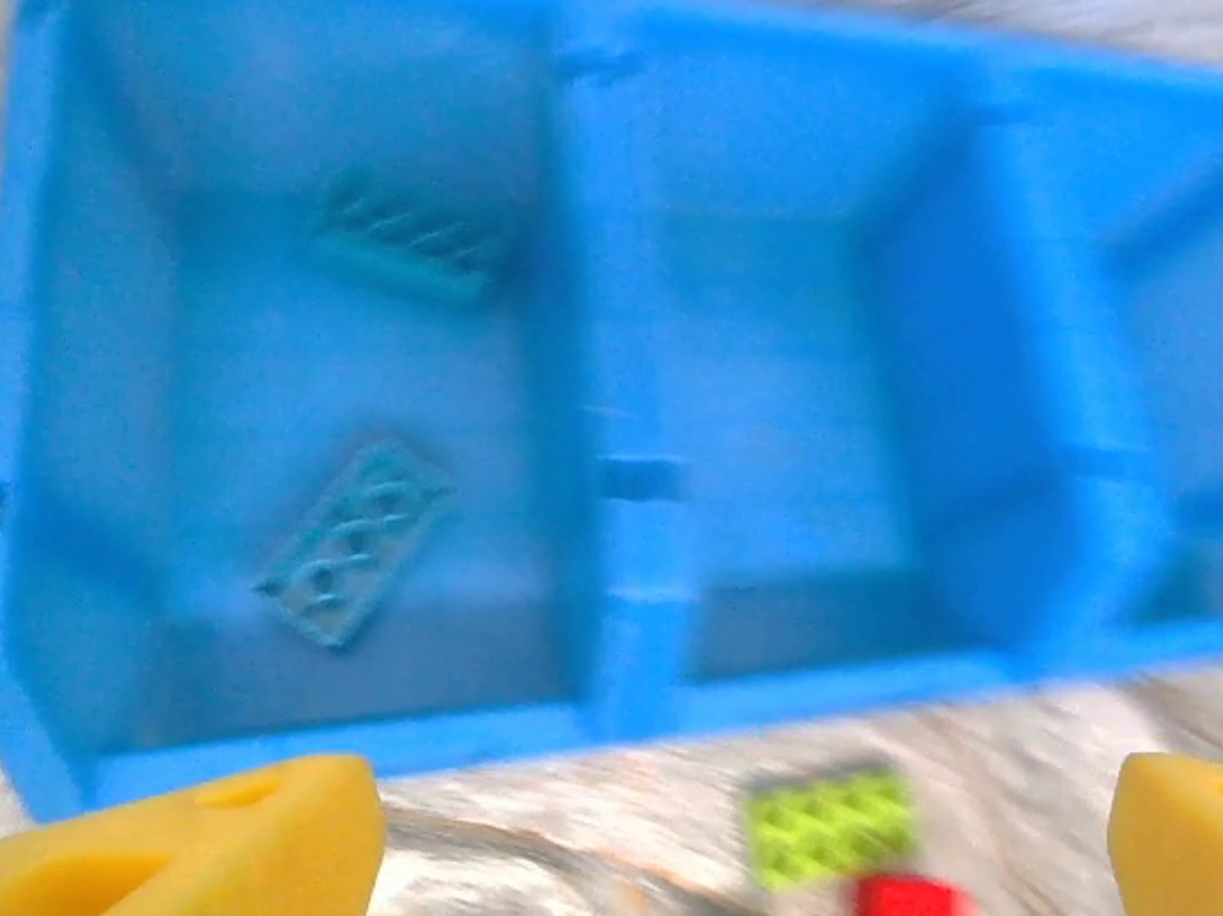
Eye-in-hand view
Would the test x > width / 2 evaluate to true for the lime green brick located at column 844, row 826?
yes

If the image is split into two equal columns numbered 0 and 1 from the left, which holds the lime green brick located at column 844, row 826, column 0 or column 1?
column 1

